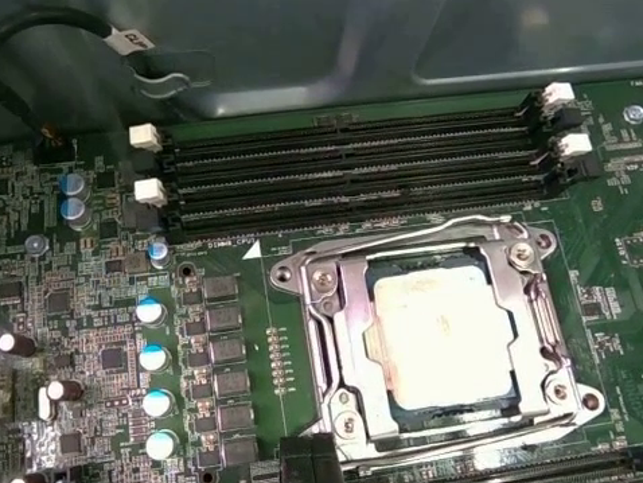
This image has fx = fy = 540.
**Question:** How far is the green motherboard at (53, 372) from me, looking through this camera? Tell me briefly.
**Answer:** The green motherboard at (53, 372) is at a depth of 16.2 centimetres.

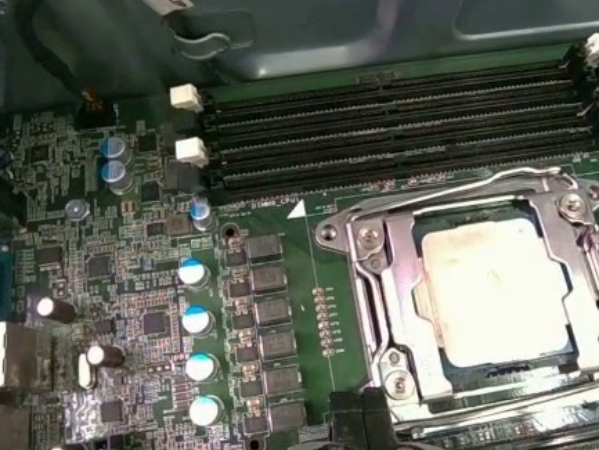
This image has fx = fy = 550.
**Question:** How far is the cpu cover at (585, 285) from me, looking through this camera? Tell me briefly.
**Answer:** The cpu cover at (585, 285) is at a depth of 17.0 centimetres.

